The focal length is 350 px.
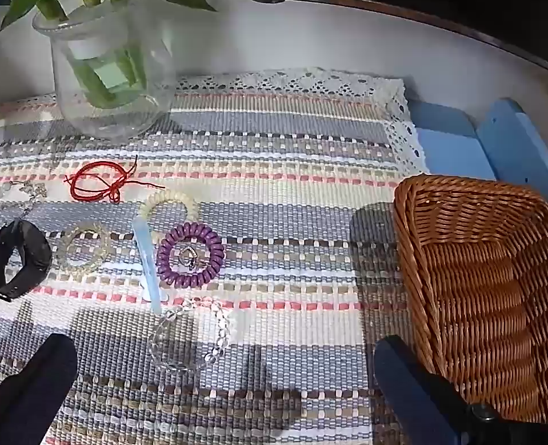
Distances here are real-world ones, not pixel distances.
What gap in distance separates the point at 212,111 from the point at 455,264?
0.297m

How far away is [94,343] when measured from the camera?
0.768 feet

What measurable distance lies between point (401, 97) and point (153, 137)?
296 millimetres

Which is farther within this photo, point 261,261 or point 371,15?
point 371,15

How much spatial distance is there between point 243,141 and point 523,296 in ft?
1.073

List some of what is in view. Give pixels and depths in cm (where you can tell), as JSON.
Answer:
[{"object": "wicker basket", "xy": [498, 302], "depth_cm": 27.2}, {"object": "clear bead bracelet", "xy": [192, 333]}]

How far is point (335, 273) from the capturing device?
286 mm

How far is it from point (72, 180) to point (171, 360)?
0.207 meters

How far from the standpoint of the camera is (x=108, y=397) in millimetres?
214

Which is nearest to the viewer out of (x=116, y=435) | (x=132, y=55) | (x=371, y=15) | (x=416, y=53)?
(x=116, y=435)

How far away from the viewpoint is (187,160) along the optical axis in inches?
13.24

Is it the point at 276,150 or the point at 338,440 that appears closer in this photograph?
the point at 338,440

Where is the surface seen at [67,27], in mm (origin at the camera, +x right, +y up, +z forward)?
(-159, 161, 214)

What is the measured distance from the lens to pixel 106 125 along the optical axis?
0.327 metres

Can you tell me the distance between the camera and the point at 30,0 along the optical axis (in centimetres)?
13.2

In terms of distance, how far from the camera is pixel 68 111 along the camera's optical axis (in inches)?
12.07

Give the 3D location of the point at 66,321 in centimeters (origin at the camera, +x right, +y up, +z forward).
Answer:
(-16.6, -8.0, 24.0)

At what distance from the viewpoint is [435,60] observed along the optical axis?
0.372 metres
